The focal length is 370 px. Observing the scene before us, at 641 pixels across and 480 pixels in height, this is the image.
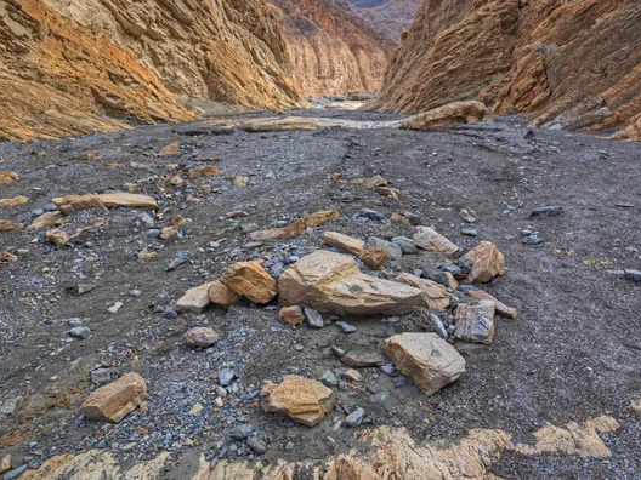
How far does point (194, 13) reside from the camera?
17.7 meters

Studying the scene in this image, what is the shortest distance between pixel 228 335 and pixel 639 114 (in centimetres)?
1035

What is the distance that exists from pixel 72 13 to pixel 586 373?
16.1 m

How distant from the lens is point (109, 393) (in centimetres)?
199

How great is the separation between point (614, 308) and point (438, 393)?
1831 mm

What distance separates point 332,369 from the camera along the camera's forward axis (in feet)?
7.04

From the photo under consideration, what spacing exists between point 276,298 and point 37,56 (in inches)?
455

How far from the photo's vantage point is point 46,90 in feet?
32.5

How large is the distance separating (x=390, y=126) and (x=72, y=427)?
11704mm

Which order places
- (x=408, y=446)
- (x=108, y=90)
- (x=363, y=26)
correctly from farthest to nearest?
(x=363, y=26)
(x=108, y=90)
(x=408, y=446)

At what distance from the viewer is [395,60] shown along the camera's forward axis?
27.6 metres

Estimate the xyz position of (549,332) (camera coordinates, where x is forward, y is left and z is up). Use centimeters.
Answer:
(250, -160, -65)

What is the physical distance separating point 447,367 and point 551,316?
1.22m

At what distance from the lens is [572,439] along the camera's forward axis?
1758 millimetres

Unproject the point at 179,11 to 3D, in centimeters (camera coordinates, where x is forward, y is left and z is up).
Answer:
(1658, 622, 1010)

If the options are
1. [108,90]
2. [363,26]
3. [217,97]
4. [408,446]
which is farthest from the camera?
[363,26]

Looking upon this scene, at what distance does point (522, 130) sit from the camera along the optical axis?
964 cm

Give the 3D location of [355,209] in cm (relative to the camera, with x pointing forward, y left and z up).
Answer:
(445, -42, 37)

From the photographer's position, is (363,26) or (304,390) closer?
(304,390)

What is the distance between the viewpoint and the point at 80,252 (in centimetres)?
390

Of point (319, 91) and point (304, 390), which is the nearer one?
point (304, 390)

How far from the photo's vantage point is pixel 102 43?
493 inches
